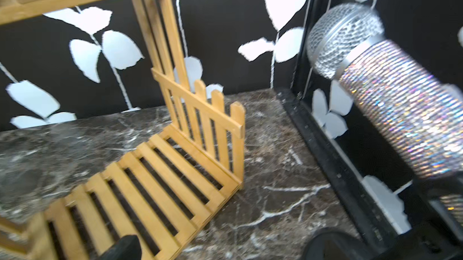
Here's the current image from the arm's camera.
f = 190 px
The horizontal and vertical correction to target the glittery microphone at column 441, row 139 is 119 millimetres to the right and 38 millimetres up.
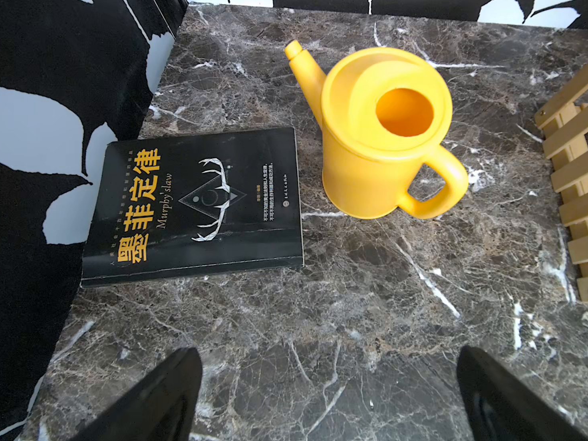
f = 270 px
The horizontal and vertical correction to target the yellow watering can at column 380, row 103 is 39 millimetres to the right and 62 millimetres up.
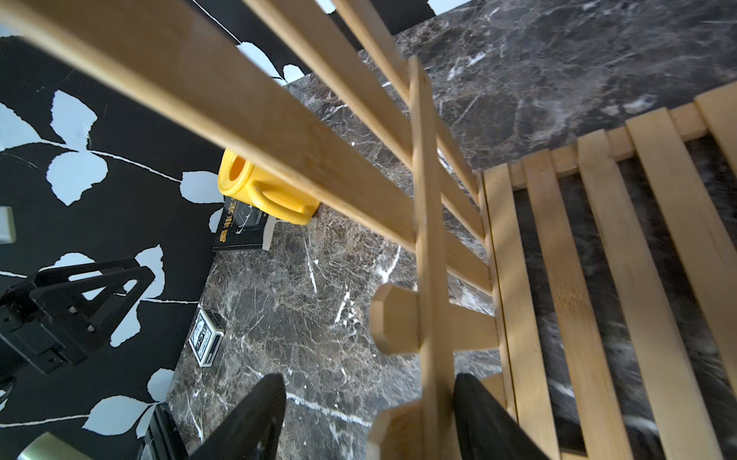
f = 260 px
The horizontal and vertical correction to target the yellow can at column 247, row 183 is 148 millimetres to the left and 1 millimetre up.
